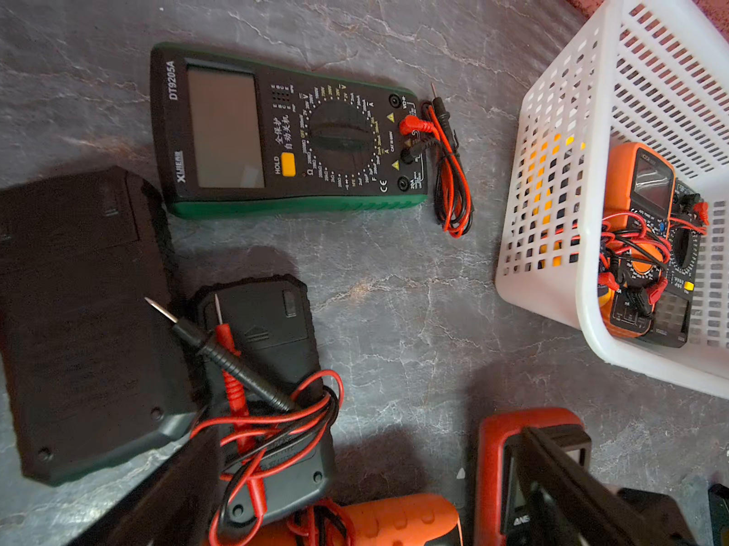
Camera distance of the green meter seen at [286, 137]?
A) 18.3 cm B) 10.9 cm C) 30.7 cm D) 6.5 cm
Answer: A
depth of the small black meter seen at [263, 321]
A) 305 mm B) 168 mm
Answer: B
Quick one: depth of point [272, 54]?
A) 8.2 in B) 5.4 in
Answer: A
